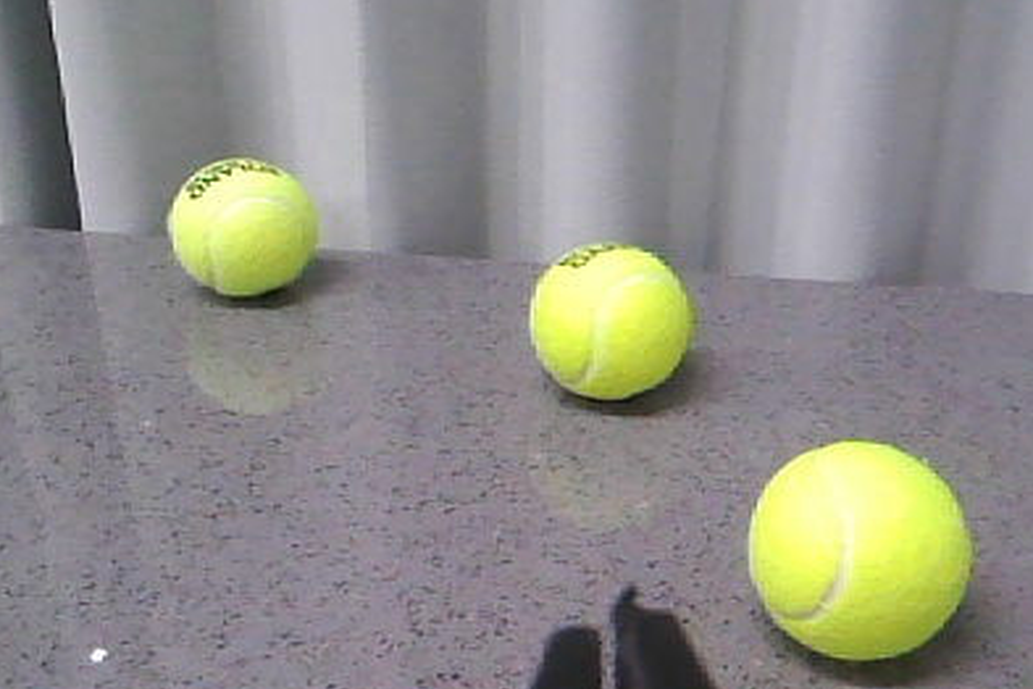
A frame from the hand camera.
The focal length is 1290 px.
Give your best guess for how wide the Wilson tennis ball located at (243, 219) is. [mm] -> 68 mm
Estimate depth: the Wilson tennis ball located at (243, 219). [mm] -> Looks like 603 mm.
